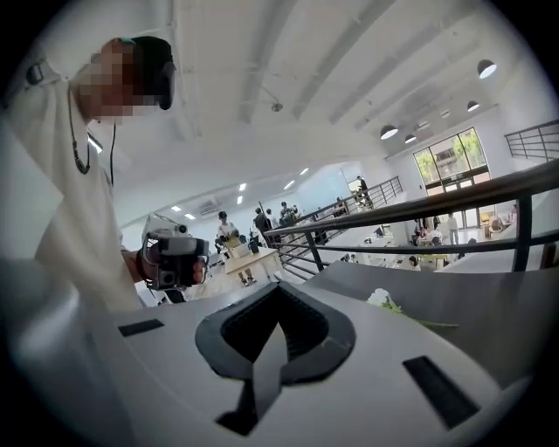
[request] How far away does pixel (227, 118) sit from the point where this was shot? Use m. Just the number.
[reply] 1.85
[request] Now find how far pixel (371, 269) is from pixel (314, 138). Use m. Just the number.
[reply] 3.11
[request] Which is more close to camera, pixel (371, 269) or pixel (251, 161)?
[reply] pixel (371, 269)
